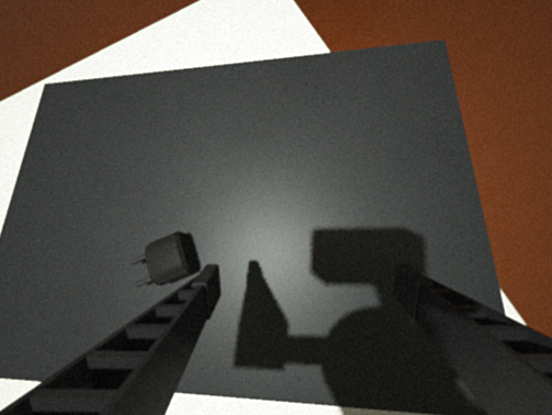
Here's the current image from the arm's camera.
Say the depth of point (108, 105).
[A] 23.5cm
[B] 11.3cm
A
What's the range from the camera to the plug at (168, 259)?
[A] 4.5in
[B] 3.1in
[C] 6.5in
C
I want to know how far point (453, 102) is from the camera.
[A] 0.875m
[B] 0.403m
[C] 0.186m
C
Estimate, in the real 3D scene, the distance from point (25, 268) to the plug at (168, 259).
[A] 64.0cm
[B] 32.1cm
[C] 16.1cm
C
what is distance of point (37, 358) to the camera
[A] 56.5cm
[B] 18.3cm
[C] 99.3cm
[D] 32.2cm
B
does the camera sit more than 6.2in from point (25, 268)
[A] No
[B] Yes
B
